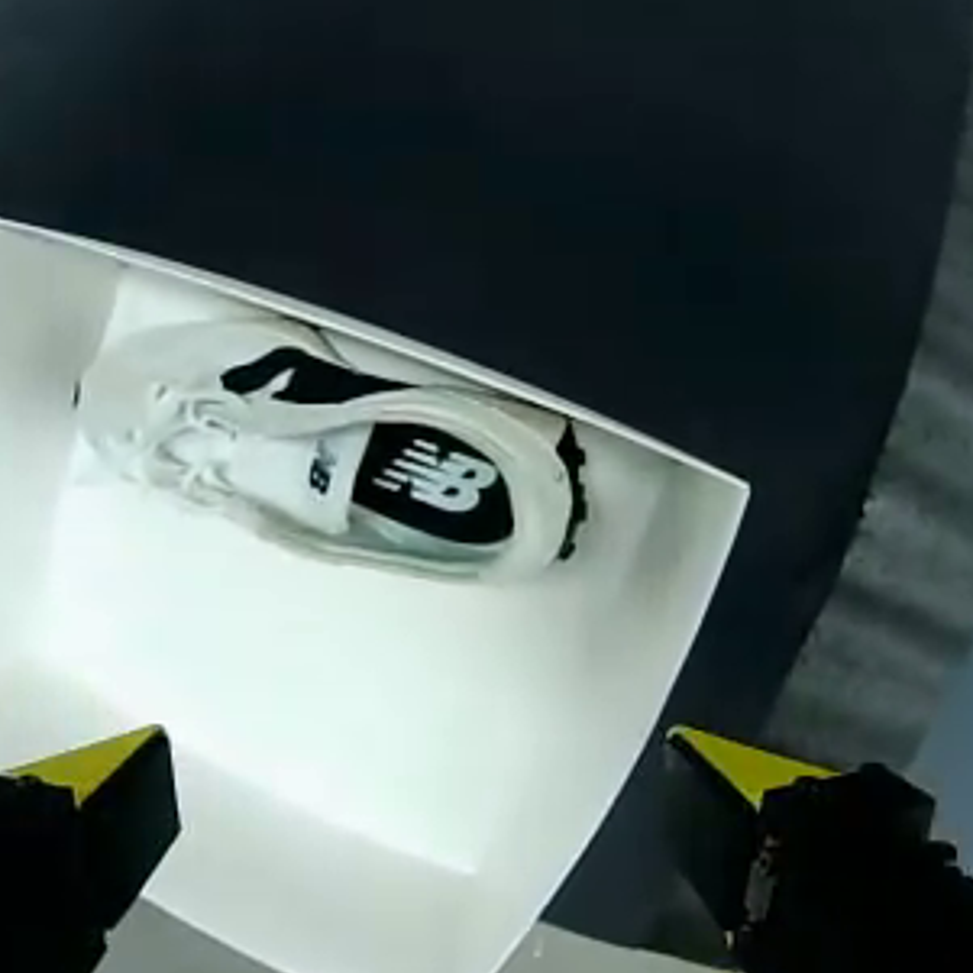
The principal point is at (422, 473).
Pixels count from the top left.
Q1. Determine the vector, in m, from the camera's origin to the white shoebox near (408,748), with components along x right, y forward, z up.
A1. (-0.008, 0.399, -0.164)

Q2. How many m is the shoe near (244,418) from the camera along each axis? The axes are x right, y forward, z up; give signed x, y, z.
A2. (-0.082, 0.310, 0.030)

